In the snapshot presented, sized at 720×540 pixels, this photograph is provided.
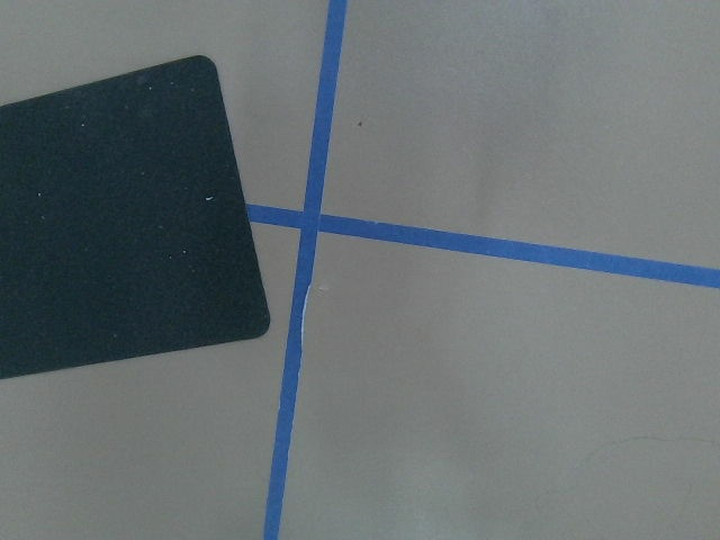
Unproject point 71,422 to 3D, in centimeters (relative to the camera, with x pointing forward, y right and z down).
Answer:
(33.6, -18.8, 10.0)

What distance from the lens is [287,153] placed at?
0.295 m

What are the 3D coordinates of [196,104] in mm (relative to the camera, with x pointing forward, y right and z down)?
(297, -94, -94)

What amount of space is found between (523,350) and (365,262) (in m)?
0.103

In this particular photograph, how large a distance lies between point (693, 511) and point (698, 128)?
0.702 ft

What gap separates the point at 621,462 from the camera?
296 millimetres

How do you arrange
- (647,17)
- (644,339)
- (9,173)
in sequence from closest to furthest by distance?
(647,17) < (644,339) < (9,173)

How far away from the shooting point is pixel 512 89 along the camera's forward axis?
0.905ft

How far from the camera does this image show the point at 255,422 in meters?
0.320

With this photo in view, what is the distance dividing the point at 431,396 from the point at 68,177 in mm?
254

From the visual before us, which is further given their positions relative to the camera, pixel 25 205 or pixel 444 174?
pixel 25 205

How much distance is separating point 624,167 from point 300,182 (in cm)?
17.5

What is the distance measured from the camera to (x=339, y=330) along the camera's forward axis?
0.306 m

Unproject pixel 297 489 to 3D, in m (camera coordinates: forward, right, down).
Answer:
(0.323, -0.039, 0.138)

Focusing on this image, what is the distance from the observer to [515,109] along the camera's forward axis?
277 mm

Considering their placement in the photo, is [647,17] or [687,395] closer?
[647,17]

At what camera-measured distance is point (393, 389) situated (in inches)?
12.07

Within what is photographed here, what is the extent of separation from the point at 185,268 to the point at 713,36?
1.020 feet

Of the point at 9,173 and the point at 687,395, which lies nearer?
the point at 687,395

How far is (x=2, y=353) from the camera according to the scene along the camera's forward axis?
13.18 inches

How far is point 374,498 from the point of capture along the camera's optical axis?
31.8 centimetres

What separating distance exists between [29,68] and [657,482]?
43.9 cm

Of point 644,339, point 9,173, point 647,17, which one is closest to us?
point 647,17
